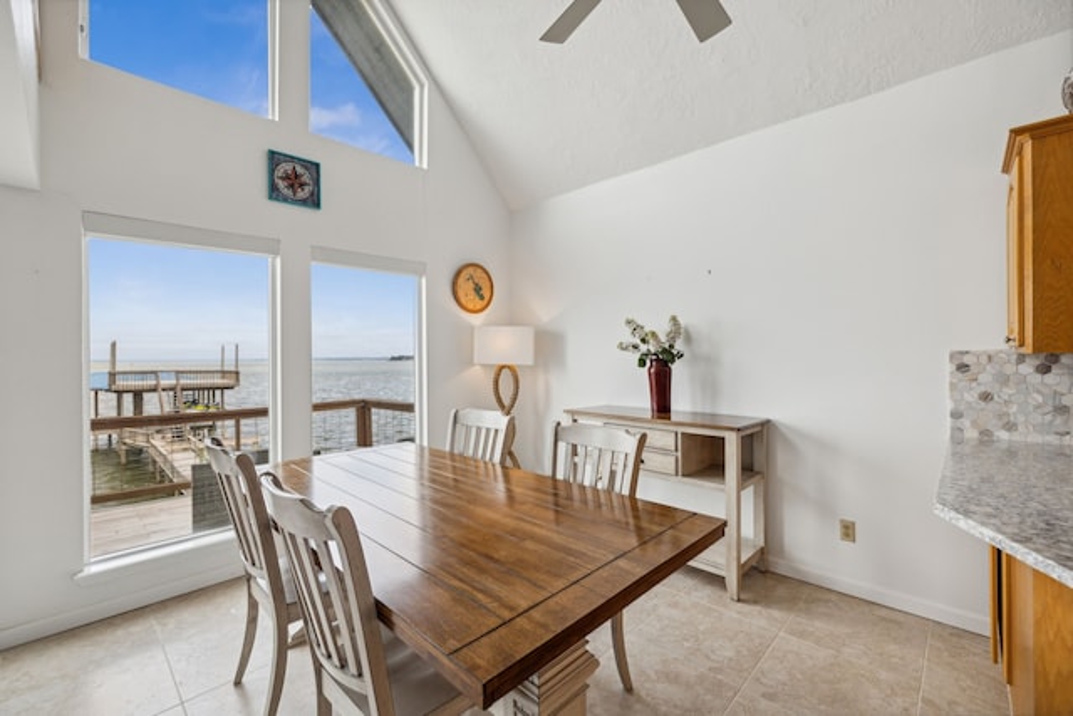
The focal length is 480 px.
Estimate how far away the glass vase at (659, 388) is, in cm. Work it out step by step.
Edge pixels: (659, 358), (659, 417)
Actual size ≈ 36.5 cm
Size in the image = 417 - 358 = 59 px
Distance = focal length × actual size / size in the image = 480 × 36.5 / 59 = 296.9 cm
